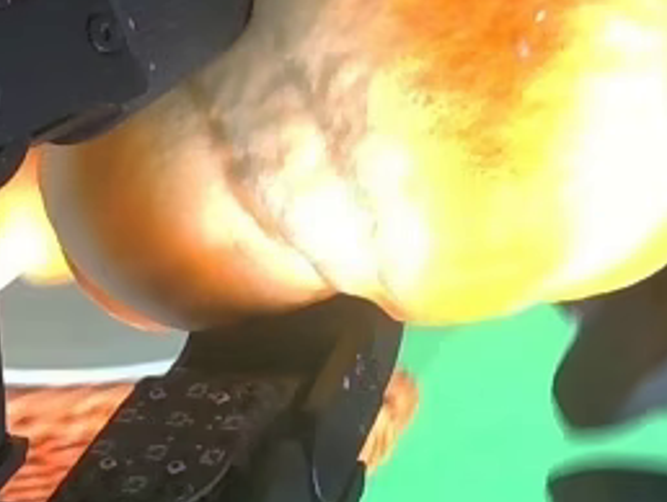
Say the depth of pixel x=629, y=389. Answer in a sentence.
It's about 234 mm away.

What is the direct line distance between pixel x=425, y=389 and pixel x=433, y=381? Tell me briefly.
approx 7 mm

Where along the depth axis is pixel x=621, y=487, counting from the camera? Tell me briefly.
Estimated at 233 mm.

